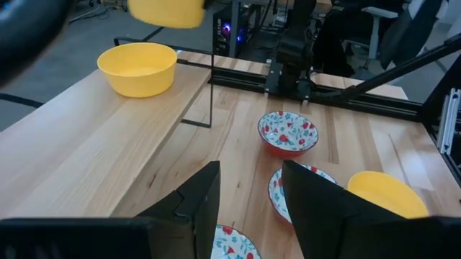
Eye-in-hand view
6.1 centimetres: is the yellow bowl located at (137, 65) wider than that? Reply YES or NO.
YES
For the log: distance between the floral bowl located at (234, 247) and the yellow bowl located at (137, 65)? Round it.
33 centimetres
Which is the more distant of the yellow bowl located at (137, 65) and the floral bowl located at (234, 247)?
The yellow bowl
